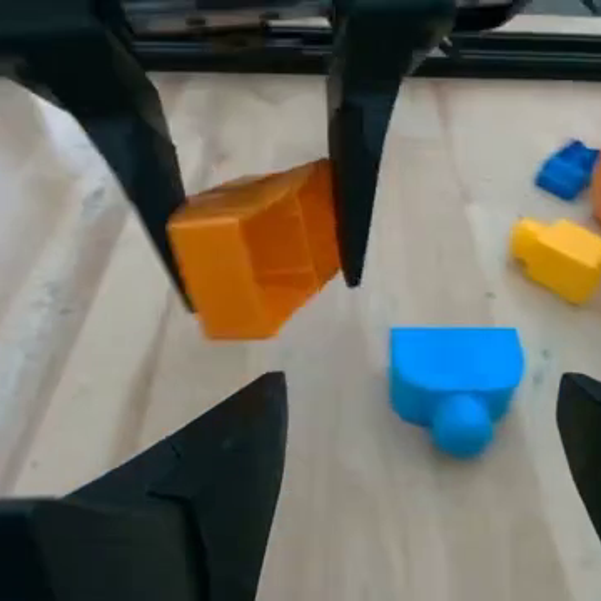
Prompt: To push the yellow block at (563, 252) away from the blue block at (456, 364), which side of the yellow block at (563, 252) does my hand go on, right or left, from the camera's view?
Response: left

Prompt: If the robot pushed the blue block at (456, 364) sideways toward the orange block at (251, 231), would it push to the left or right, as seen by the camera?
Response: left

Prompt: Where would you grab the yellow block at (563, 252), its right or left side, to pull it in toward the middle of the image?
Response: left

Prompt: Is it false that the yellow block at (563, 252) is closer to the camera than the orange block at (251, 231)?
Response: yes

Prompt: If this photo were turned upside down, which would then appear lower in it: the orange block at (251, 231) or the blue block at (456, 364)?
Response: the orange block

